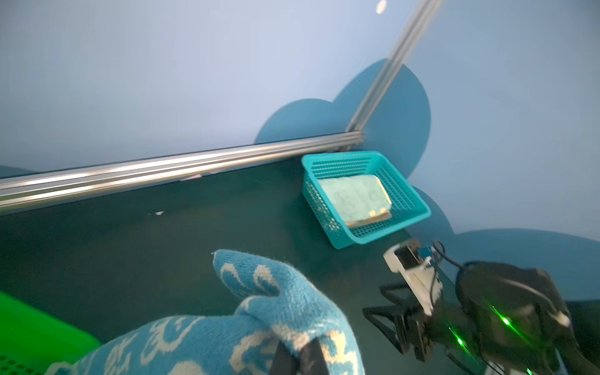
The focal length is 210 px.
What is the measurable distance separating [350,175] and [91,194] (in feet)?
2.075

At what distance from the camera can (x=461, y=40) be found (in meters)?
0.496

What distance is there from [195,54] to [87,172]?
25.1 cm

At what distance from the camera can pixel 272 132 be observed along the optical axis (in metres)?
0.574

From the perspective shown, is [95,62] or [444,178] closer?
[95,62]

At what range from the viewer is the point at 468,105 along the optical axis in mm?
519

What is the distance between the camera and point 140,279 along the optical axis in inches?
13.80

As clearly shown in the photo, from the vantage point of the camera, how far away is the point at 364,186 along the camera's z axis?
63.6cm

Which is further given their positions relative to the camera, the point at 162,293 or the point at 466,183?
the point at 466,183

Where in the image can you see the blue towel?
(276,308)

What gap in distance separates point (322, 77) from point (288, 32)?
156mm

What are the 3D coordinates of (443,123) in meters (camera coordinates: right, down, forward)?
(0.396, -0.192, 0.568)

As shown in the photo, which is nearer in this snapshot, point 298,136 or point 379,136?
point 298,136

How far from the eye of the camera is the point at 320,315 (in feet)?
0.261

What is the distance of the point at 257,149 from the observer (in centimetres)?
53.7

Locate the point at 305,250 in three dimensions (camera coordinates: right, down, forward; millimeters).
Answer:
(19, 114, 500)

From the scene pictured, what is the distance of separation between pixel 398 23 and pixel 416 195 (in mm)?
426

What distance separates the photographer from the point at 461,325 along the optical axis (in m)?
0.263
